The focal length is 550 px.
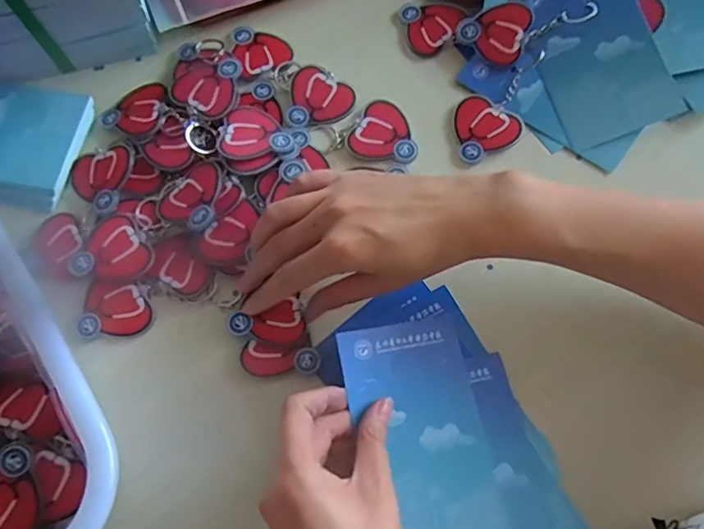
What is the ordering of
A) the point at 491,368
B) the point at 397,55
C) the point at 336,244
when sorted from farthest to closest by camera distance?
the point at 397,55 > the point at 491,368 > the point at 336,244

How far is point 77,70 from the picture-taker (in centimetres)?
44.0

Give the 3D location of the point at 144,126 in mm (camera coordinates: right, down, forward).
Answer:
(-157, -104, 412)

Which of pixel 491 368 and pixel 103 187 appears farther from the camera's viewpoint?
pixel 103 187

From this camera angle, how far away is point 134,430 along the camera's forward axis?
0.348 metres

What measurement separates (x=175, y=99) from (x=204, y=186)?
0.086 metres

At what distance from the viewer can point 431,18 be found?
0.446 m

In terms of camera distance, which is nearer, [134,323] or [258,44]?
[134,323]

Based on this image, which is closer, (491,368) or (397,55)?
(491,368)

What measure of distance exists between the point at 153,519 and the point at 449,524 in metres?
0.180

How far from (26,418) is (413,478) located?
0.233 meters

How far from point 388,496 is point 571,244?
165mm

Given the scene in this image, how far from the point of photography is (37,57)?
42.5 centimetres

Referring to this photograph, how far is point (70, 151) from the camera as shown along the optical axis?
403 millimetres

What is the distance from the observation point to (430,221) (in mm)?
304

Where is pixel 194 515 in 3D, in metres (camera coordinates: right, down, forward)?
(-0.099, 0.158, 0.343)

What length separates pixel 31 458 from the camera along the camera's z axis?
0.311m

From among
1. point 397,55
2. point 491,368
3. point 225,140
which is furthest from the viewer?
point 397,55

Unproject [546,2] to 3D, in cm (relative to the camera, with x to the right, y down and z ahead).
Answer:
(15.1, -20.2, 42.3)

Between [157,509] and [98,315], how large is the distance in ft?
0.431

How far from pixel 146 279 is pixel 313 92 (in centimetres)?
18.8

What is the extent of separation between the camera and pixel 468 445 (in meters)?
0.329

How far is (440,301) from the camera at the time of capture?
365mm
